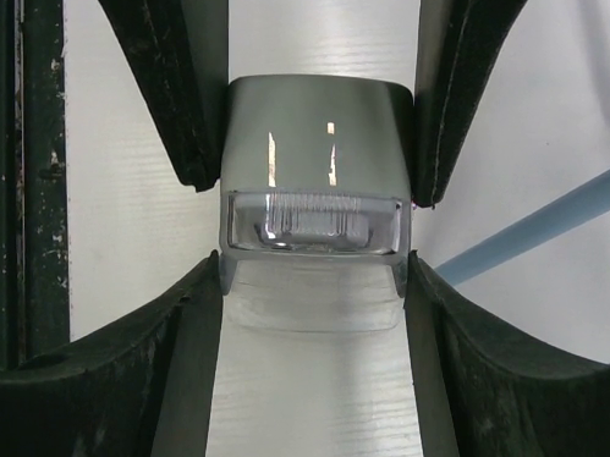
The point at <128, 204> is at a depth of 29.5 cm.
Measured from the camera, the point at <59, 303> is 29.8 cm away.
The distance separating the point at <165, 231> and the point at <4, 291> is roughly 10.1 cm.
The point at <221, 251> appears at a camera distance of 9.9 cm.
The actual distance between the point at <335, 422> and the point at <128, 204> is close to 17.6 cm.
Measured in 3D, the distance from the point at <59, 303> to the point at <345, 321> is 23.6 cm.
